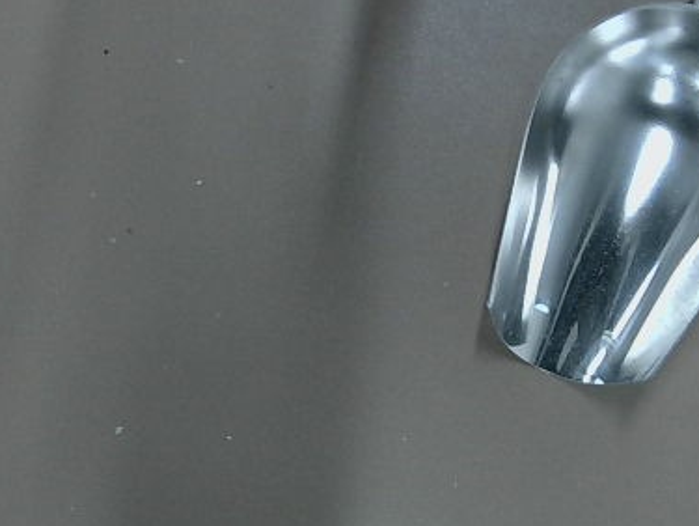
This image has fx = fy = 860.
[INFO] depth to the surface at (317, 21): 366 mm
[INFO] the surface at (636, 202) depth (from camera): 320 mm
[INFO] distance from camera to the surface at (302, 206): 358 mm
[INFO] the surface at (698, 521) depth (from camera): 336 mm
[INFO] estimated depth of the surface at (591, 4): 360 mm
